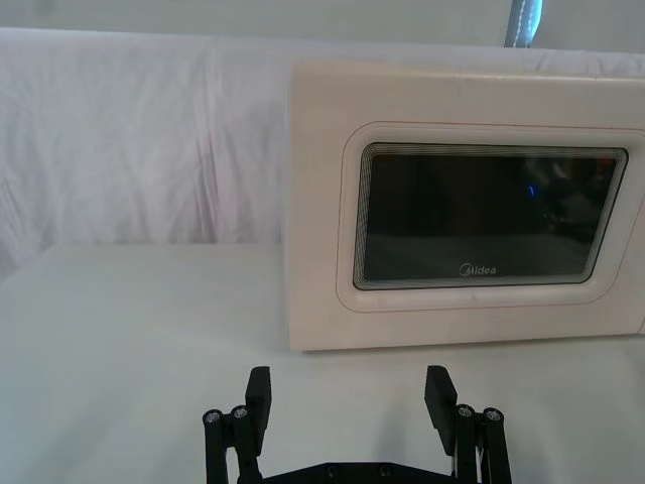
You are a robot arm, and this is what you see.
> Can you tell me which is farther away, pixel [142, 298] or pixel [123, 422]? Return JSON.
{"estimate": "pixel [142, 298]"}
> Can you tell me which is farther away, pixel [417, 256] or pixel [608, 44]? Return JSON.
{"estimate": "pixel [608, 44]"}
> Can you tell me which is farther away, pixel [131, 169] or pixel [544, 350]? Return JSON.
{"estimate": "pixel [131, 169]"}
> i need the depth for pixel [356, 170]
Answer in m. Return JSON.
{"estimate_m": 0.296}
